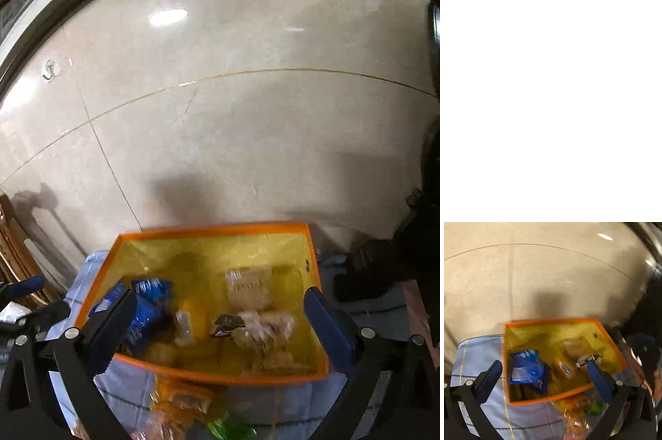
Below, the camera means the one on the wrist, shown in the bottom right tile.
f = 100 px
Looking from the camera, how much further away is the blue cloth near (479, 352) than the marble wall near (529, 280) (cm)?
4.8 cm
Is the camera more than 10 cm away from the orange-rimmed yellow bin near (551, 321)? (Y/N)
Y
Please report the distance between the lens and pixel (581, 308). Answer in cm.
35.6 cm
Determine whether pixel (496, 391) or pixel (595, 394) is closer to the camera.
pixel (496, 391)
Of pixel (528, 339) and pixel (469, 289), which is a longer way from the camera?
pixel (528, 339)
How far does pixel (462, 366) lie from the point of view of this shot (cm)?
23.6 cm
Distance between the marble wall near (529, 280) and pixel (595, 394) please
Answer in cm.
40.4 cm
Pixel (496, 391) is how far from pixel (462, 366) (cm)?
16.3 cm
